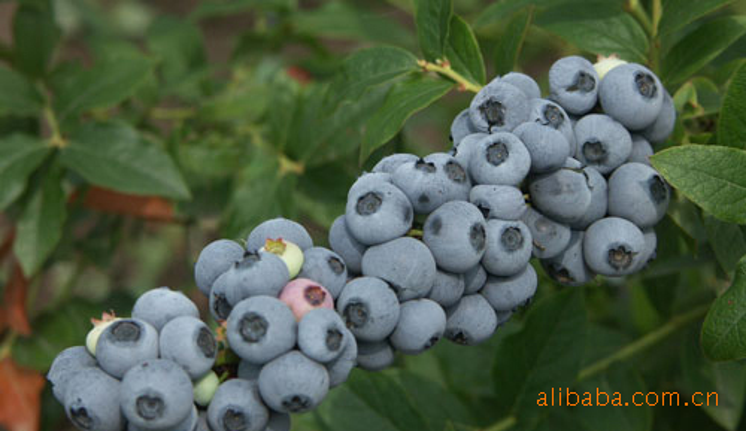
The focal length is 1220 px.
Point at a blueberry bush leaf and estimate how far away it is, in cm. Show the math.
Location: (540, 354)
Edges: (509, 407), (579, 290)
Size in the image = sqrt((579 - 509)**2 + (407 - 290)**2) = 136 px
True size ~ 4.1 cm
Distance = focal length * true size / size in the image = 1220 * 4.1 / 136 = 36.8 cm
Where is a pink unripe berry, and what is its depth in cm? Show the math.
Location: (305, 297)
Edges: (279, 296), (333, 300)
Size in the image = sqrt((333 - 279)**2 + (300 - 296)**2) = 54 px
True size ~ 1.1 cm
Distance = focal length * true size / size in the image = 1220 * 1.1 / 54 = 24.9 cm
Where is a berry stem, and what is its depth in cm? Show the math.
Location: (449, 73)
Edges: (419, 60), (481, 88)
Size in the image = sqrt((481 - 419)**2 + (88 - 60)**2) = 68 px
True size ~ 1.9 cm
Distance = focal length * true size / size in the image = 1220 * 1.9 / 68 = 34.1 cm
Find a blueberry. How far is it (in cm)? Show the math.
Location: (252, 278)
Edges: (214, 290), (287, 266)
Size in the image = sqrt((287 - 214)**2 + (290 - 266)**2) = 77 px
True size ~ 1.6 cm
Distance = focal length * true size / size in the image = 1220 * 1.6 / 77 = 25.4 cm
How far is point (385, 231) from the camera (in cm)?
25.8
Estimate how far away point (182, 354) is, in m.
0.242
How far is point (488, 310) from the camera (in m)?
0.272
